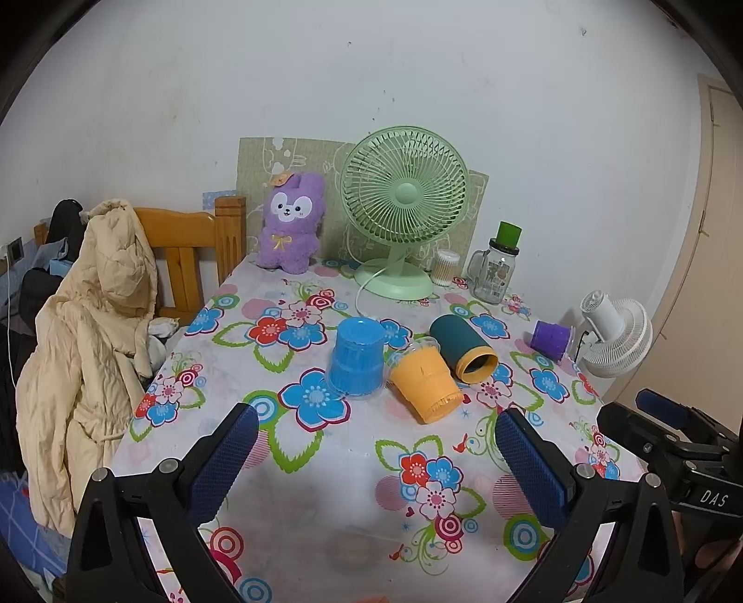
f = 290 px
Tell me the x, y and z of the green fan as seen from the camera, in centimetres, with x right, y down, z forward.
(4.6, -22.8, 40.4)
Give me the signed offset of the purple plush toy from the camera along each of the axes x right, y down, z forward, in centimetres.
(-16.3, -24.5, 54.1)
